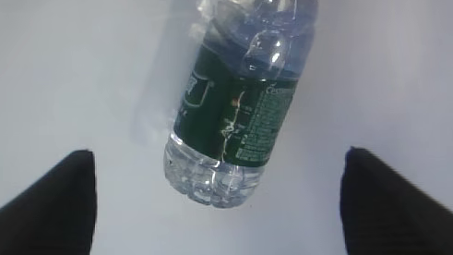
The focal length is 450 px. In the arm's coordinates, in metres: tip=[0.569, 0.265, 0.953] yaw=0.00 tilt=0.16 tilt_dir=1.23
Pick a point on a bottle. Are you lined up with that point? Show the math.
Bottle: pixel (252, 68)
Where the gripper would land: (203, 69)
Offset right in the picture ~ 0.026 m
Offset up in the picture ~ 0.003 m
Picture right, in the arm's axes = (cos(yaw), sin(yaw)) = (cos(0.00), sin(0.00)) = (1.000, 0.000)
Picture up, in the arm's axes = (-sin(yaw), cos(yaw)) = (0.000, 1.000)
Move = offset right * picture right + offset up * picture up = 0.026 * (1.000, 0.000) + 0.003 * (0.000, 1.000) = (0.026, 0.003) m
Goal = tip + move = (0.569, 0.265) + (0.026, 0.003) = (0.595, 0.268) m
Length of the move = sqrt(0.026**2 + 0.003**2) = 0.026 m
Lined up (within 0.02 m)? 0.026 >= 0.02, so no
